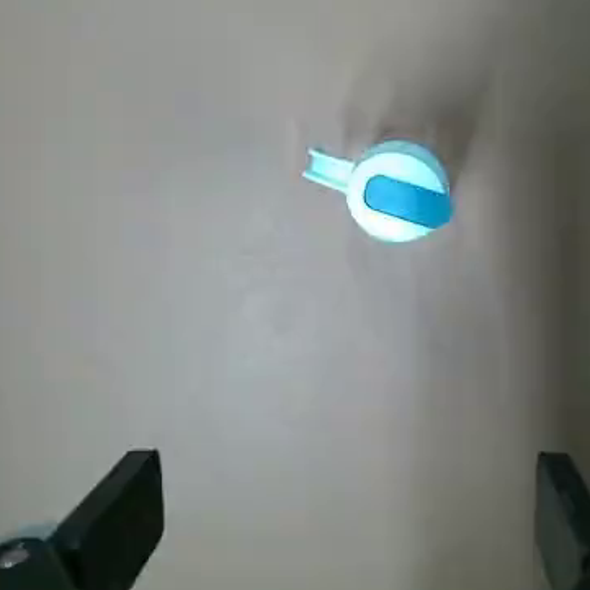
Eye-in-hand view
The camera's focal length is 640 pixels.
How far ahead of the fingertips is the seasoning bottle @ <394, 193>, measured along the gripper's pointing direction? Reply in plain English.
The approach depth from the fingertips to the seasoning bottle @ <394, 193> is about 234 millimeters.

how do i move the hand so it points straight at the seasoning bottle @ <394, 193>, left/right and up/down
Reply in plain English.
In its own frame, the gripper should go toward the seasoning bottle @ <394, 193> by 9 millimeters right and 60 millimeters up.

